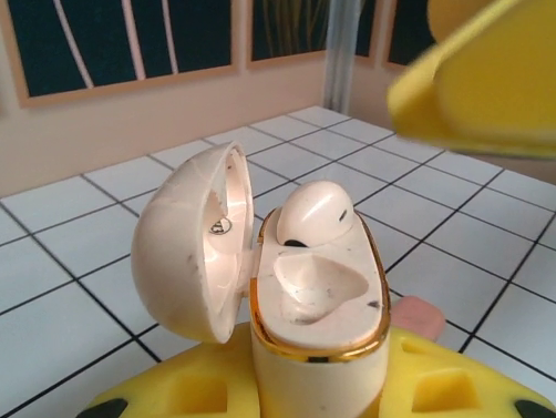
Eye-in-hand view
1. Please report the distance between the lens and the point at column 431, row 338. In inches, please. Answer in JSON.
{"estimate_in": 14}
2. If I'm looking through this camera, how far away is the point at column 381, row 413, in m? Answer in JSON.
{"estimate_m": 0.06}
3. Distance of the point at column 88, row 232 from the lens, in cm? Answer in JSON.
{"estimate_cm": 48}
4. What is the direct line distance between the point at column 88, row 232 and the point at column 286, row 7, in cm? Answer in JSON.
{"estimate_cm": 51}
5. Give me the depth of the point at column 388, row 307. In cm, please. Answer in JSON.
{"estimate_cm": 7}
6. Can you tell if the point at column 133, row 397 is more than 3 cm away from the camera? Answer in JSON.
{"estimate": true}
